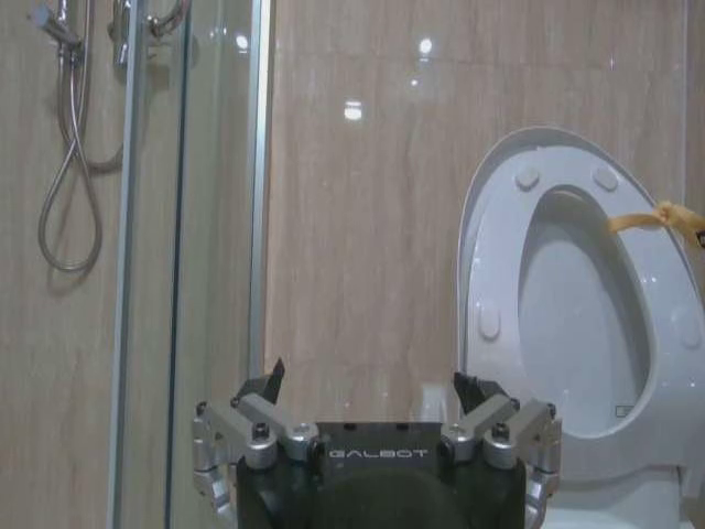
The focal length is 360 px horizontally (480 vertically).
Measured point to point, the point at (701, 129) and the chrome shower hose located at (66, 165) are 1603 millimetres apart.
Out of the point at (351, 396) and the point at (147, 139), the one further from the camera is the point at (351, 396).
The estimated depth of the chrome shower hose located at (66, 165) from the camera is 901 millimetres.
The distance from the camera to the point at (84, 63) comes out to 896 millimetres.
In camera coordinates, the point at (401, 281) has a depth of 870 millimetres.
